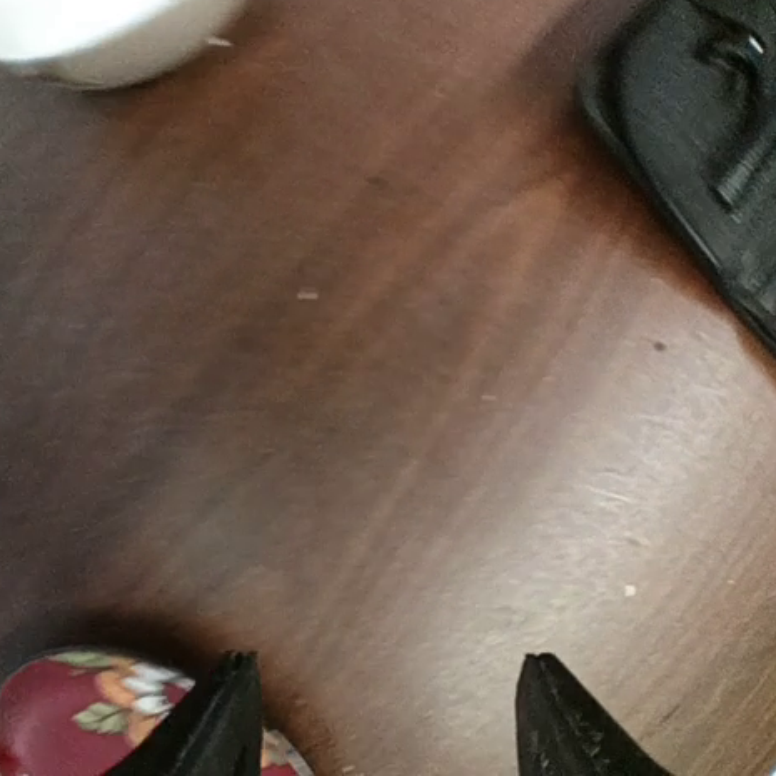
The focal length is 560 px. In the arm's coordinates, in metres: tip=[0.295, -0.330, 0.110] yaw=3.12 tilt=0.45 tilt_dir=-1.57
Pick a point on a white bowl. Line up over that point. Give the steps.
White bowl: at (89, 32)
Going straight down, the gripper lands at: (392, 552)
Error right in the image ≈ -0.087 m
Error up in the image ≈ 0.159 m
Image right, in the arm's axes = (cos(yaw), sin(yaw)) = (cos(3.12), sin(3.12)) = (-1.000, 0.022)
Image up, in the arm's axes = (-sin(yaw), cos(yaw)) = (-0.022, -1.000)
Move = error right * image right + error up * image up = -0.087 * (-1.000, 0.022) + 0.159 * (-0.022, -1.000) = (0.084, -0.161) m
Goal = tip + move = (0.295, -0.330) + (0.084, -0.161) = (0.379, -0.491) m
Distance to move = sqrt(0.084^2 + (-0.161)^2) = 0.182 m
Lined up already (within 0.02 m)? 0.182 >= 0.02, so no
